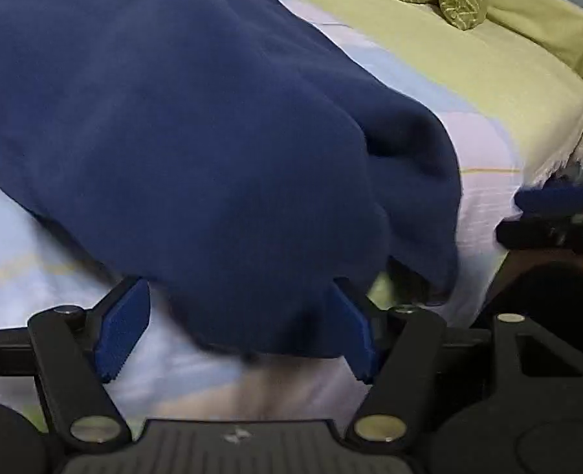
the point at (99, 320) camera range (millimetres): 98
estimated depth of the point at (459, 2) (millimetres): 925
the point at (30, 298) vs the point at (389, 399) farther: point at (30, 298)
distance the point at (99, 320) to the point at (574, 141) (millimetres): 1271
spatial distance the point at (389, 399) to the point at (30, 298) (millimetres): 164
distance the point at (459, 2) to the point at (494, 400) (millimetres): 1060
the point at (494, 400) camera depth (millimetres): 69
